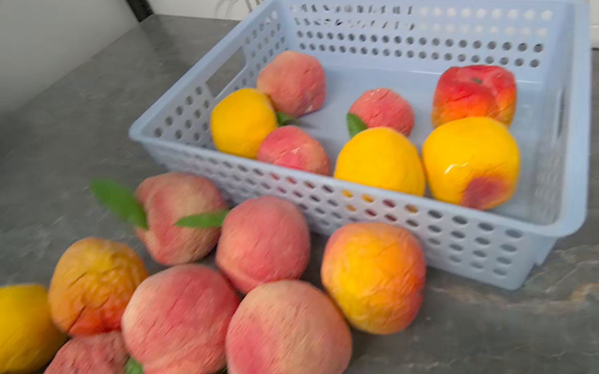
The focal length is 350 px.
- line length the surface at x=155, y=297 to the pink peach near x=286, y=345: 9 centimeters
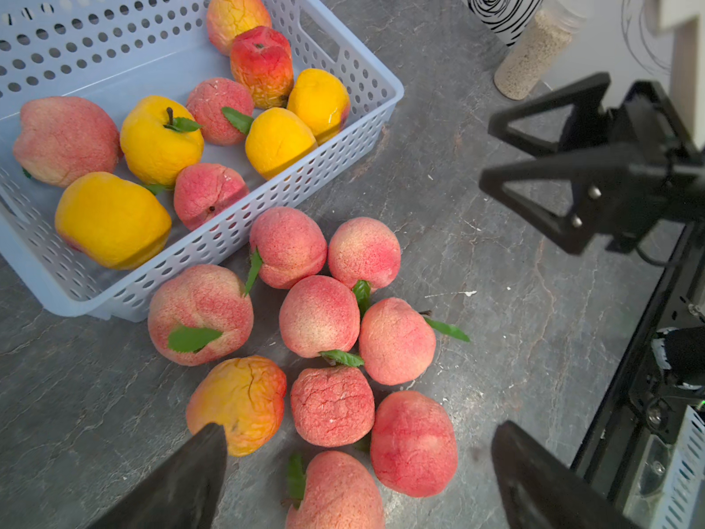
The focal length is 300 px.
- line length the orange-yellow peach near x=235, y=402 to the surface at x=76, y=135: 24 centimeters
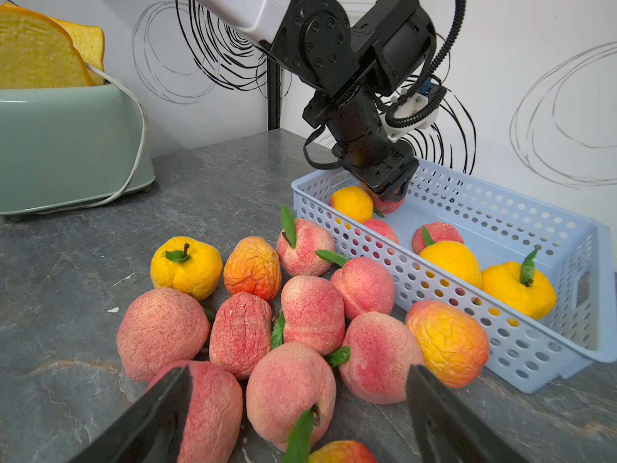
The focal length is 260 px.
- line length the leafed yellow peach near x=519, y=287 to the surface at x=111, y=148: 57 centimeters
